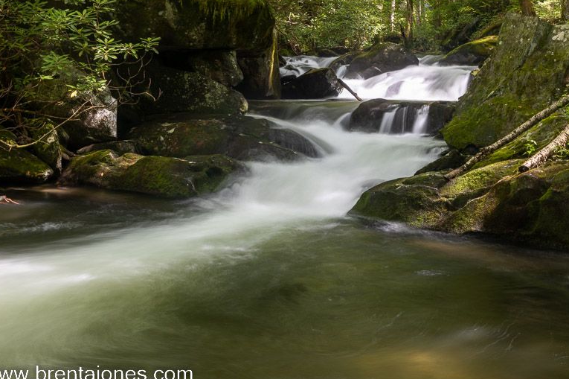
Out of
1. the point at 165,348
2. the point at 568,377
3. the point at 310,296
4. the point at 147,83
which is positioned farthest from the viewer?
the point at 147,83

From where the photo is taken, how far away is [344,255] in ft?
18.3

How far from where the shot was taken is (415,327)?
3.63 metres

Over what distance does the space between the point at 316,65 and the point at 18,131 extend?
14.3 meters

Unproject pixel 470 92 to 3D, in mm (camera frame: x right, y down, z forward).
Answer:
(3301, -1717, 8679)

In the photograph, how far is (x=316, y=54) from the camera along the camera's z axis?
2371 cm

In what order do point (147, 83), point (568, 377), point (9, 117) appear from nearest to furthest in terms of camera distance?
point (568, 377) < point (9, 117) < point (147, 83)

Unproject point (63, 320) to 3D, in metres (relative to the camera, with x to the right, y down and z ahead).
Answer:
(-1.74, 1.03, 3.83)

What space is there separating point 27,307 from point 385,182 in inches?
200

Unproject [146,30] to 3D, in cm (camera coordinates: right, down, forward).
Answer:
(-288, -331, 1011)

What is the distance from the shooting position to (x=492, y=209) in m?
5.80

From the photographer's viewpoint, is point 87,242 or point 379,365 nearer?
point 379,365

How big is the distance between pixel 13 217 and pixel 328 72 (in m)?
11.2

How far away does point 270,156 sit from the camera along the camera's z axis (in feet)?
32.5

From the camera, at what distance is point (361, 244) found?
19.5ft

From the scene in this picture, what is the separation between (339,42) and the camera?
26.3 metres

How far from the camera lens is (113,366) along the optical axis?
3.06m

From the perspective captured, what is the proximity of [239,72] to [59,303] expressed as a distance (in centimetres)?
953

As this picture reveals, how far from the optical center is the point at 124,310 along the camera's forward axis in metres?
4.02

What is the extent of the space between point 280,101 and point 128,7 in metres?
5.40

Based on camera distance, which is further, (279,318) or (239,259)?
(239,259)

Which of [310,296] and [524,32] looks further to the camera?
[524,32]

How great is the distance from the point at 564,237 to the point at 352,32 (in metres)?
17.5
